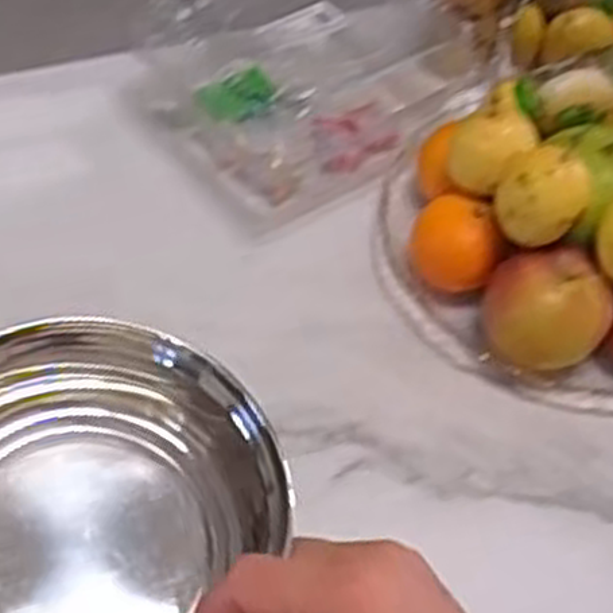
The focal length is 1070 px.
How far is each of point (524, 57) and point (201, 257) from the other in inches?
12.35

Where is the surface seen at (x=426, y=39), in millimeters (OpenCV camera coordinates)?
(82, -184, 779)

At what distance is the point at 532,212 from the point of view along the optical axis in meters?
0.623

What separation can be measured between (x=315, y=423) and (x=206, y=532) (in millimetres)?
180

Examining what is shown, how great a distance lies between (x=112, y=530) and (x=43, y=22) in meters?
1.127

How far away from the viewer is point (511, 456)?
635mm

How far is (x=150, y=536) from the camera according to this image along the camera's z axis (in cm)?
46.4

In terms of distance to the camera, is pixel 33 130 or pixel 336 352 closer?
pixel 336 352

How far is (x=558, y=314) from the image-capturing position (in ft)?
2.060

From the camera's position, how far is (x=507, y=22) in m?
0.784

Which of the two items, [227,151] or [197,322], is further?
[227,151]

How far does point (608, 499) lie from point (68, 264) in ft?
1.192

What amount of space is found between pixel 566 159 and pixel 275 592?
335mm

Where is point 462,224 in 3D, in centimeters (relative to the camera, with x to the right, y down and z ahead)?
(9.4, -4.9, 67.0)

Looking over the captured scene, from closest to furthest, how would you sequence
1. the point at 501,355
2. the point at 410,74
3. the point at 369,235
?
the point at 501,355 → the point at 369,235 → the point at 410,74

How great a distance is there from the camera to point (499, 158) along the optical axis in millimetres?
658

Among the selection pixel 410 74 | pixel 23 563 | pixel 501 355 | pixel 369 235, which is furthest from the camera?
pixel 410 74

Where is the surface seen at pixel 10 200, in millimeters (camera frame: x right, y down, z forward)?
(-201, -72, 721)

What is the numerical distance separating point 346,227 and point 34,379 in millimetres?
332

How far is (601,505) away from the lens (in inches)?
24.46

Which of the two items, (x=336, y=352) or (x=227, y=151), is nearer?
(x=336, y=352)

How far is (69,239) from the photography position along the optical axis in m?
0.703

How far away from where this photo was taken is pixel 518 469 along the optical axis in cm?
63.0
